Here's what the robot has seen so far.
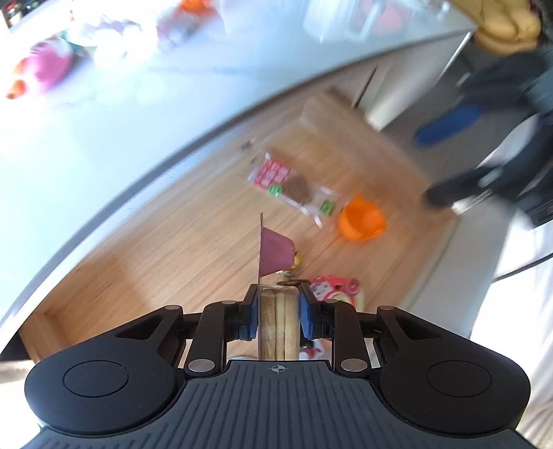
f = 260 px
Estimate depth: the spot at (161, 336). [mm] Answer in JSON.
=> {"result_mm": 71}
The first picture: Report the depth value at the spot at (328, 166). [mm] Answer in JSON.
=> {"result_mm": 299}
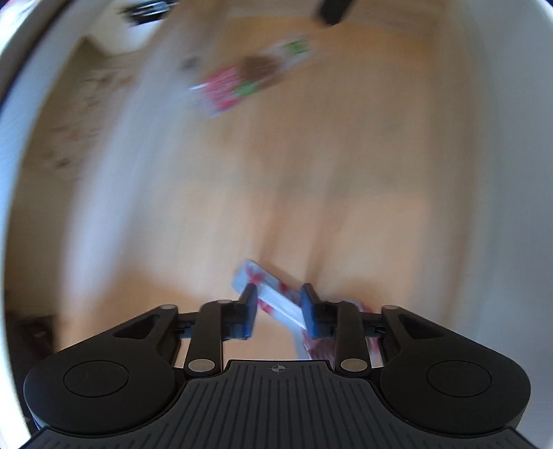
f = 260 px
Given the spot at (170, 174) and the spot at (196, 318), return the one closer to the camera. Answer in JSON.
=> {"result": "spot at (196, 318)"}
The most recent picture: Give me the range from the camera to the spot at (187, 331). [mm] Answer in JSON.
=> {"result_mm": 89}
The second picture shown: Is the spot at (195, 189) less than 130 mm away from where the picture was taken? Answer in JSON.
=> {"result": false}
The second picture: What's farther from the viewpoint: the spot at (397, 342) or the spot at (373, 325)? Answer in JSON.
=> {"result": "spot at (373, 325)"}
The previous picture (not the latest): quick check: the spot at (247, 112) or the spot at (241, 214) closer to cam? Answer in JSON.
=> {"result": "spot at (247, 112)"}
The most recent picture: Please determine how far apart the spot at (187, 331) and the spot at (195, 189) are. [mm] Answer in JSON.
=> {"result_mm": 125}
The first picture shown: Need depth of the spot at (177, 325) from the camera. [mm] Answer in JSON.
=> {"result_mm": 83}
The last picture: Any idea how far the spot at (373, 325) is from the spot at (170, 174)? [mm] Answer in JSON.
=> {"result_mm": 178}
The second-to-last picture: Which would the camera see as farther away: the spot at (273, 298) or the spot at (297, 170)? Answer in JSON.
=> {"result": "spot at (297, 170)"}
